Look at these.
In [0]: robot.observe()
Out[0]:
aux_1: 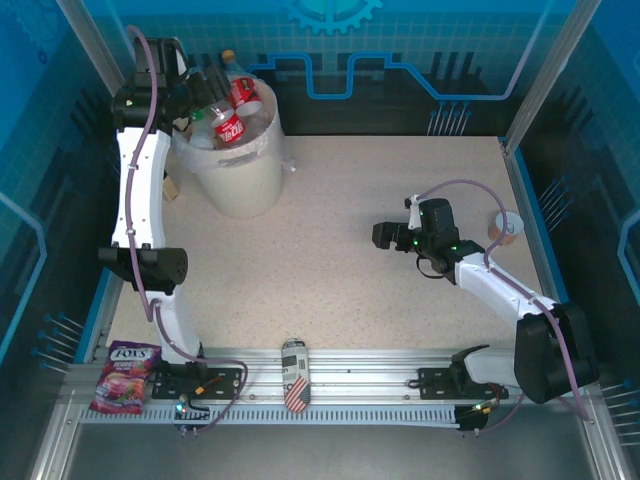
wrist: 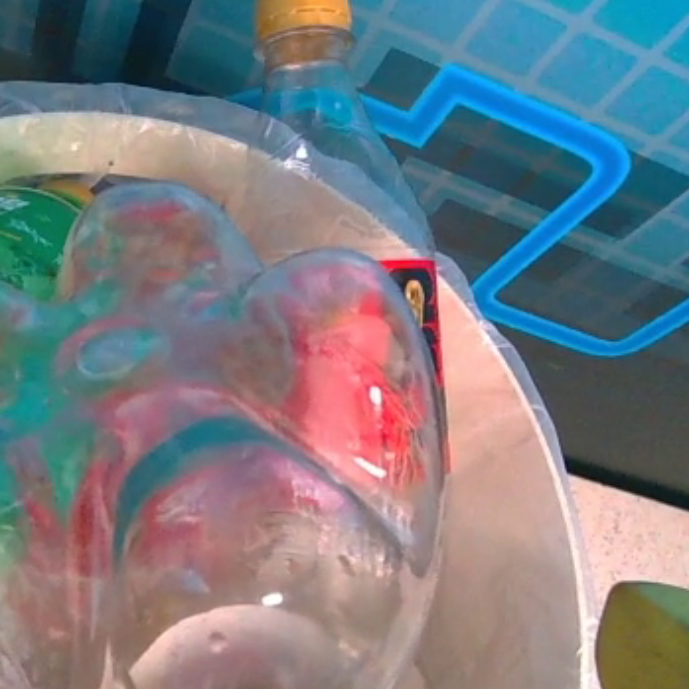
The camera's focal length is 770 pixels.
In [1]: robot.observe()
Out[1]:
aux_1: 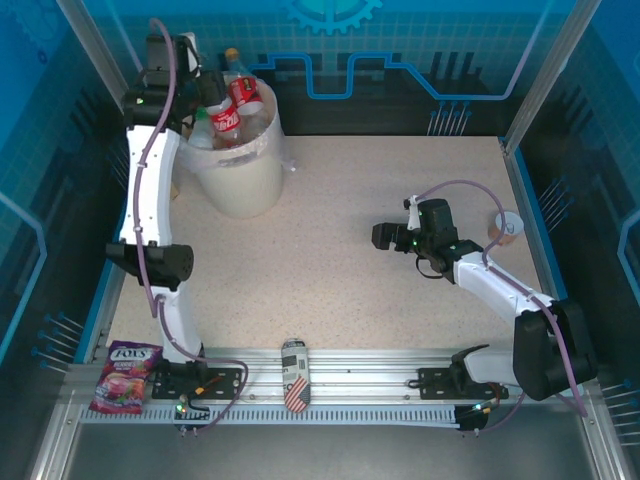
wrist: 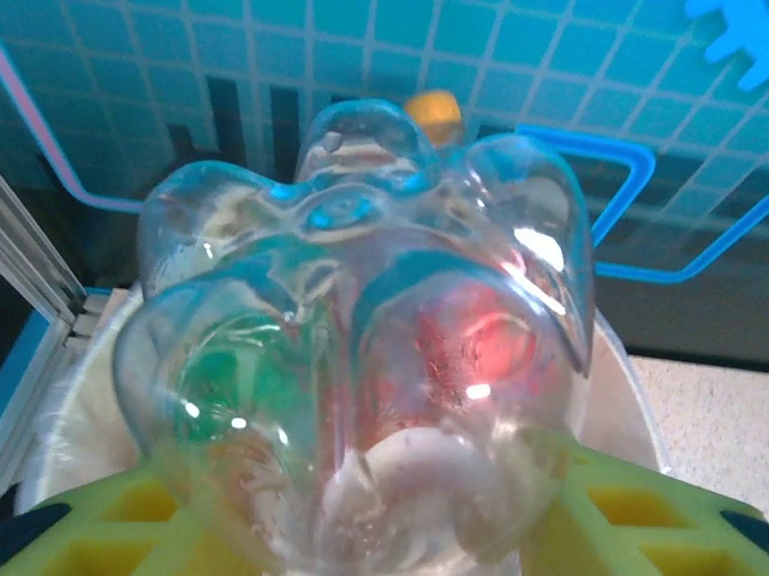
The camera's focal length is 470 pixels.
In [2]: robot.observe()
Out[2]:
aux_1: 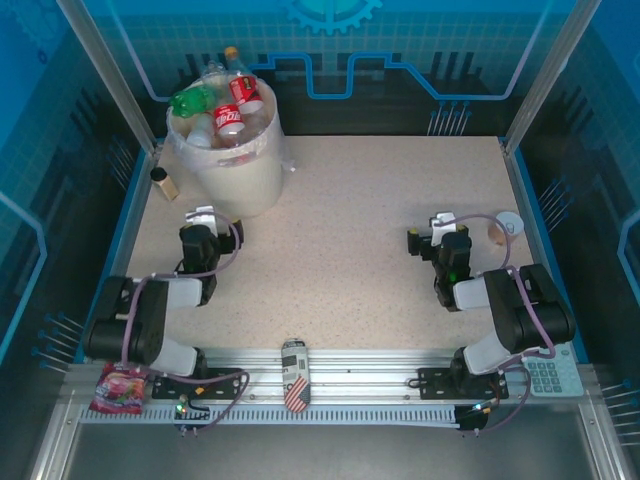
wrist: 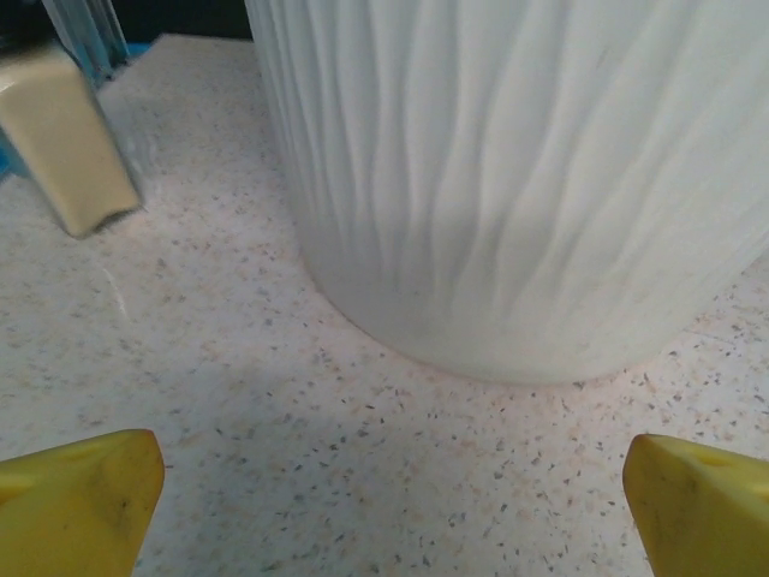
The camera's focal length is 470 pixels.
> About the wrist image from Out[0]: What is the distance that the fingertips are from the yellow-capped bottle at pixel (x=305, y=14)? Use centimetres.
That's about 19.3 centimetres.
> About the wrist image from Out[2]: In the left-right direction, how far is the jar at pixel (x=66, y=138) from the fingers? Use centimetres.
It's 15.1 centimetres left.
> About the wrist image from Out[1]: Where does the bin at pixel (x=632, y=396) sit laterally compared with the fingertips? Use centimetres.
Should be 11.8 centimetres right.
